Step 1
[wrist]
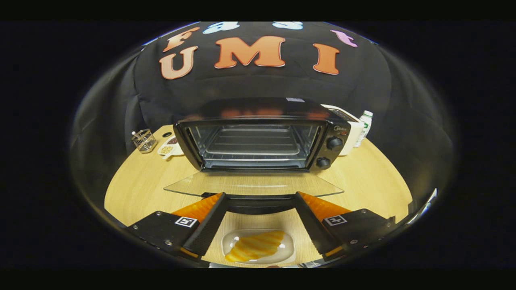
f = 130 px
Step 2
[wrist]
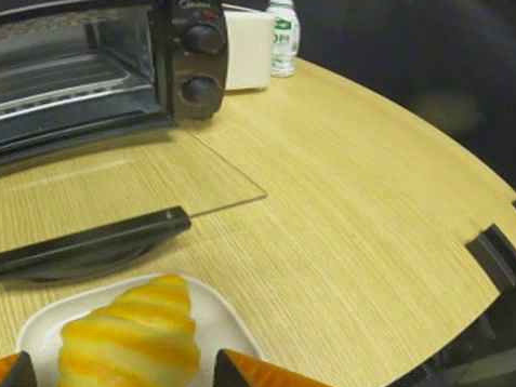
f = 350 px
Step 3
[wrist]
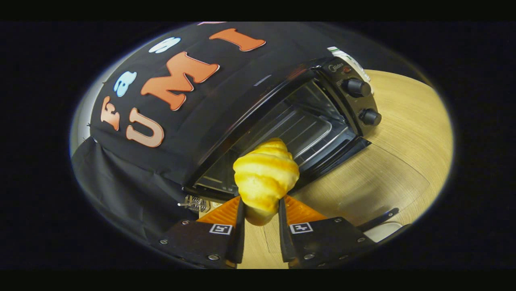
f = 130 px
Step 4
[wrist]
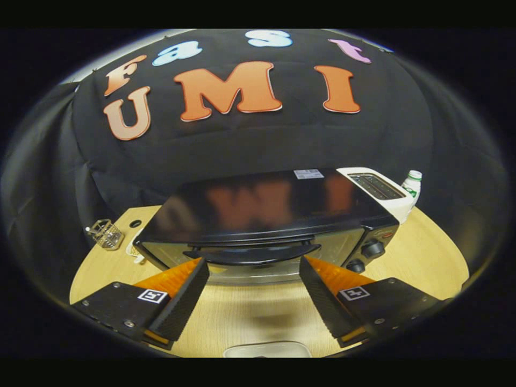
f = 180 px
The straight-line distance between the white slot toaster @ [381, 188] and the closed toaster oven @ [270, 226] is 33.3 cm.
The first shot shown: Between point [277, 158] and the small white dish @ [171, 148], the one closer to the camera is point [277, 158].
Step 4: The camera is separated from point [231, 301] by 28.4 cm.
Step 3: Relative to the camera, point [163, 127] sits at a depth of 66.4 cm.
